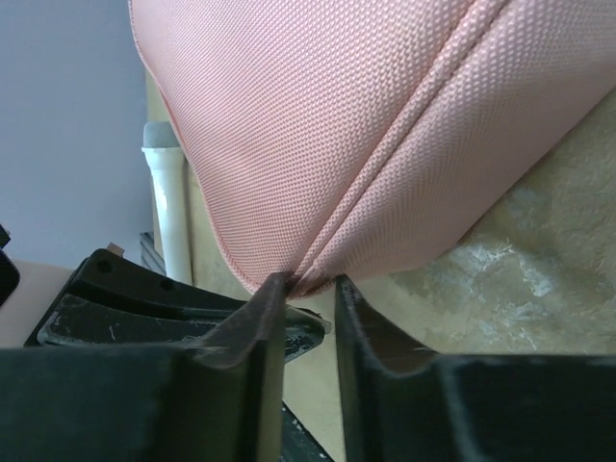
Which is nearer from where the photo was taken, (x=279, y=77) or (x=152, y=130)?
(x=279, y=77)

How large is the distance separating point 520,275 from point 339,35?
12.6cm

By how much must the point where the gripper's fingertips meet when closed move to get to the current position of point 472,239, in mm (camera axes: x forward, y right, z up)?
(30, 76, 17)

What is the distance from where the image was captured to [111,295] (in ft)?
0.596

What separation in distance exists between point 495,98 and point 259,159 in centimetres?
7.6

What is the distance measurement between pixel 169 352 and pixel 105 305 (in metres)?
0.174

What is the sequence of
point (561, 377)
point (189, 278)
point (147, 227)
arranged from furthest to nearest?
point (147, 227)
point (189, 278)
point (561, 377)

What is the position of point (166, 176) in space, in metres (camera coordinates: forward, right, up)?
(0.448, -0.178, 0.072)

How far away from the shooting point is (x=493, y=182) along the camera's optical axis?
5.52 inches

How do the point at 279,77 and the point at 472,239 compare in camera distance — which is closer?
the point at 279,77

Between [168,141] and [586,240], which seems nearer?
[586,240]

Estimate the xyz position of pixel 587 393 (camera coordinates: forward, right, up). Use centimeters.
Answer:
(3.1, 2.3, -1.3)

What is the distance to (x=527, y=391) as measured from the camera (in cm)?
3.1

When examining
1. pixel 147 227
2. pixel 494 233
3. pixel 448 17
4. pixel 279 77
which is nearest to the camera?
pixel 448 17

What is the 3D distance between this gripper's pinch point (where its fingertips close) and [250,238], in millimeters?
31

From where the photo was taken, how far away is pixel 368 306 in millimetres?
107

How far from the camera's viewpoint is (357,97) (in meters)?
0.101

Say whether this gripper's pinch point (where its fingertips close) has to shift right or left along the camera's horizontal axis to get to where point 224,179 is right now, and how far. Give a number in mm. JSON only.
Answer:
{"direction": "left", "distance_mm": 36}

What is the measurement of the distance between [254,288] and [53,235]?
0.594 meters

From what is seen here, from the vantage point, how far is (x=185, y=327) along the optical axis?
0.179 meters

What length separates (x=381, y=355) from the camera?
70 millimetres

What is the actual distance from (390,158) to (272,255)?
61 millimetres

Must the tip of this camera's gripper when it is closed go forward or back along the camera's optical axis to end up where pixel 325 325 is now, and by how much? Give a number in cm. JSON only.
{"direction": "forward", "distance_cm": 3.9}

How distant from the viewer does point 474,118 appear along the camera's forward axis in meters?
0.100

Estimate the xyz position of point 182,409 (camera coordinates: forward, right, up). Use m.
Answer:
(0.040, -0.014, -0.018)

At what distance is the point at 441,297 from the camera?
198 mm

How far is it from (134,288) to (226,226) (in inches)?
2.47
